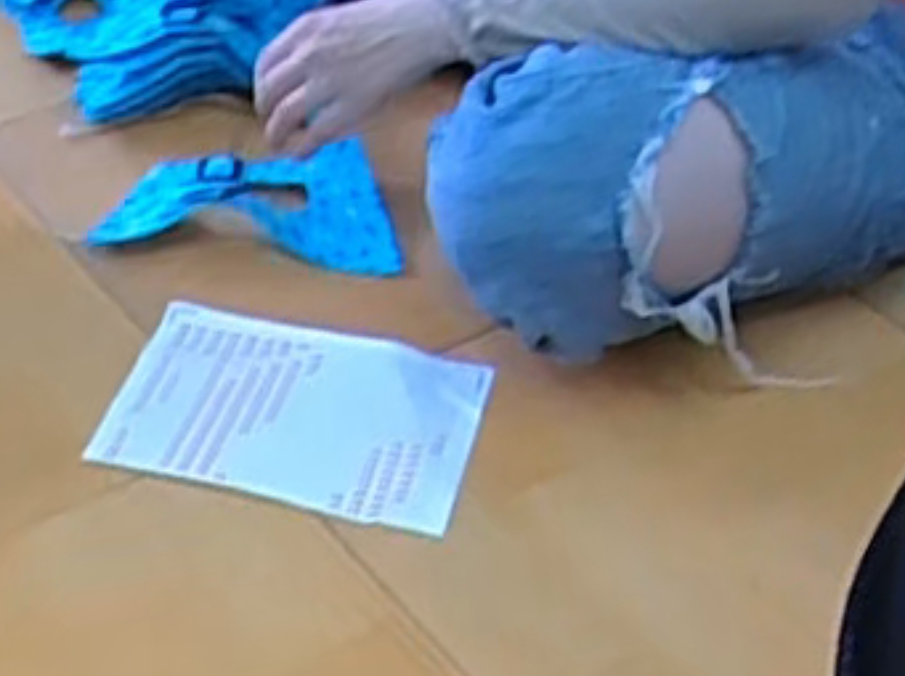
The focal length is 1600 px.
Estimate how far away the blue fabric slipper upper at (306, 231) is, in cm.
109.1
